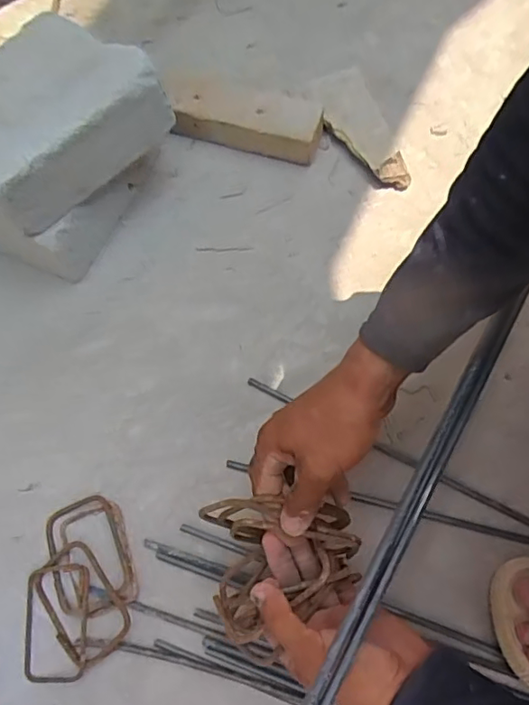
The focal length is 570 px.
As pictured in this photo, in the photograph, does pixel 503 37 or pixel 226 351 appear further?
pixel 503 37

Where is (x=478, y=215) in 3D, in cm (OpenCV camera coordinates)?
(12.7, -7.8, 34.0)

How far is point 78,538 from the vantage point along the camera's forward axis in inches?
21.44

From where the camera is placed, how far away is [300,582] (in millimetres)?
427

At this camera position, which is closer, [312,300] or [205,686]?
[205,686]

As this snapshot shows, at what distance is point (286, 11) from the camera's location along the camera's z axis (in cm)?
80.7

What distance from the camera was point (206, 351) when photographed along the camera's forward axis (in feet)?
2.028

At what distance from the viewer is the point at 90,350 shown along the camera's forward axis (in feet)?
2.081

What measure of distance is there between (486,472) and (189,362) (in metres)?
0.325

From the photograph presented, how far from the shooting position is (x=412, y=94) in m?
0.740

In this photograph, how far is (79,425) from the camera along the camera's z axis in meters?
0.600

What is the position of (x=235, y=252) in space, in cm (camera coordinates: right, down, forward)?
(-3.1, -10.8, 67.1)

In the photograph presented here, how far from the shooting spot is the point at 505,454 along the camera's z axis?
1.796 feet

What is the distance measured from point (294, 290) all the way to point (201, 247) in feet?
0.386

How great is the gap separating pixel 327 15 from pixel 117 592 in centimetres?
74.2

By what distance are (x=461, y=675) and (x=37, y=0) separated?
3.022 feet

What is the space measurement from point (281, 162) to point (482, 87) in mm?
269

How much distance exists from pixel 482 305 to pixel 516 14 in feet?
1.982

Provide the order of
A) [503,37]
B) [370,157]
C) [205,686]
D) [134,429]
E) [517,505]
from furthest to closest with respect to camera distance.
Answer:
1. [503,37]
2. [370,157]
3. [134,429]
4. [517,505]
5. [205,686]

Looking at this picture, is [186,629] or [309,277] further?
[309,277]

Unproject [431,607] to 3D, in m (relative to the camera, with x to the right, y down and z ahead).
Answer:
(0.155, 0.236, 0.490)

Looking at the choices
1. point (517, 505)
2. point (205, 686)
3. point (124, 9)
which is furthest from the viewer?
point (124, 9)

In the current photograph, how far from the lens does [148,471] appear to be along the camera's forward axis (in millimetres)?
572
